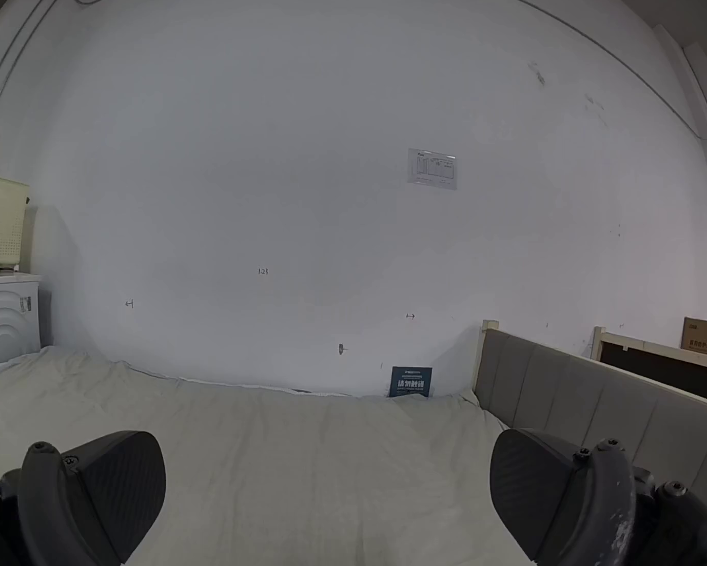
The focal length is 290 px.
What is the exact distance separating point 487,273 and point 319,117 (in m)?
1.009

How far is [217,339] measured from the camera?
1.107 m

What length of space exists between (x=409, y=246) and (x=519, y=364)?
2.061 feet

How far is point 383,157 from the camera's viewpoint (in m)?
1.172

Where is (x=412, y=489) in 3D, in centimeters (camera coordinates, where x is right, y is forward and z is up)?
(14.0, 53.3, -45.3)

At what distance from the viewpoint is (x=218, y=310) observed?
1109mm

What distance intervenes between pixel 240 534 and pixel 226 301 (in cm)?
90.8

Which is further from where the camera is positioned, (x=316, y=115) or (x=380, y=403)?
(x=316, y=115)

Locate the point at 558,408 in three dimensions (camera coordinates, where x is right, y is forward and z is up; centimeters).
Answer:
(55.7, 61.4, -32.8)

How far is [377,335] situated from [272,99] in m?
1.137

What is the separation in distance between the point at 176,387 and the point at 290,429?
1.597 ft

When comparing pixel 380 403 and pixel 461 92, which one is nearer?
pixel 380 403

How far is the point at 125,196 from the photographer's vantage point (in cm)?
105.4

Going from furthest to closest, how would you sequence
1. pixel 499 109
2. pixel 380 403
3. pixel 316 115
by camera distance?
pixel 499 109 → pixel 316 115 → pixel 380 403

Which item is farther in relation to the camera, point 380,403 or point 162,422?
point 380,403

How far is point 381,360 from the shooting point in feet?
3.869

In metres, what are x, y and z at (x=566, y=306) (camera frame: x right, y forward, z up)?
(1.126, 1.276, -0.115)

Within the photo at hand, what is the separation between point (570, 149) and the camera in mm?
1274

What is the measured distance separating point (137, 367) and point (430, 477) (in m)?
1.283

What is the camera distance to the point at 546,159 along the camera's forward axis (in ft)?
4.118

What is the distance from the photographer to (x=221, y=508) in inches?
15.73

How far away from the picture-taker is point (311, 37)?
1118mm

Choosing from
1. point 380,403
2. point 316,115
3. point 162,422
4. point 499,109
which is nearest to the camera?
point 162,422
